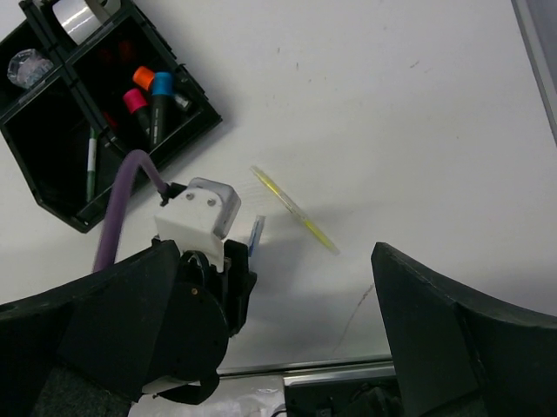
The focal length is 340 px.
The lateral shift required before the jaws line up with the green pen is 0.27m to the left.
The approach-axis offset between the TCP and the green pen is 0.28m.
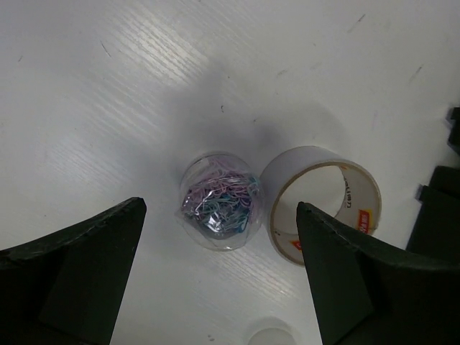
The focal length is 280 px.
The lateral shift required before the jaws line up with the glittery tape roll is 0.11m to the right.
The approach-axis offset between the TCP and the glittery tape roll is 0.04m.
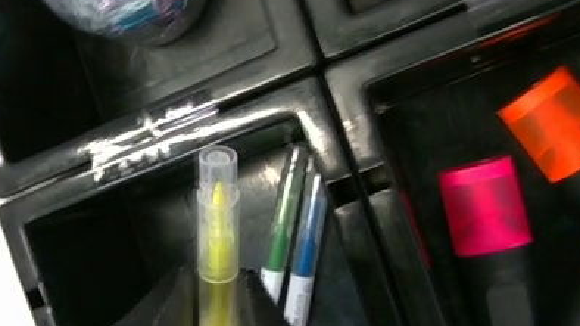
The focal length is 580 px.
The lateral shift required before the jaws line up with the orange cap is 0.12m to the right.
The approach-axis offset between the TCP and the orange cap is 0.07m.
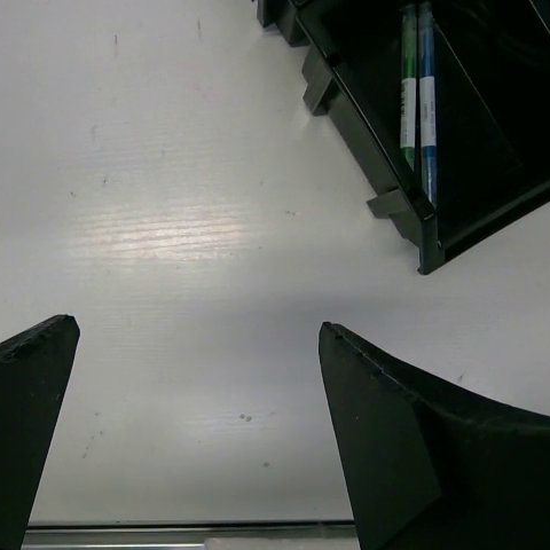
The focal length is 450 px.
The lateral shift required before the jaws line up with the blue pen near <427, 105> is 0.16m to the right.
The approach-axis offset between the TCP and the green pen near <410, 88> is 0.22m.
